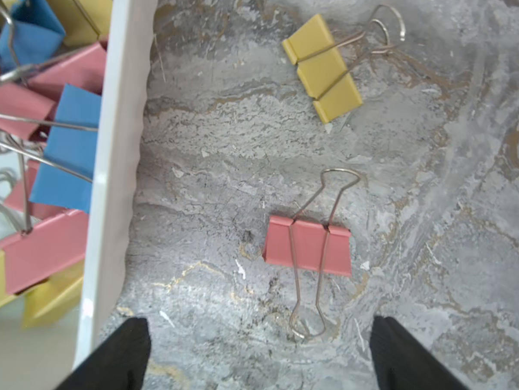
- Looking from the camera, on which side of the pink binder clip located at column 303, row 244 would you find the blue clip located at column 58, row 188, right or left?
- left
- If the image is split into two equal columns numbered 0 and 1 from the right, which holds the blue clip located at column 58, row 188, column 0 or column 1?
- column 1
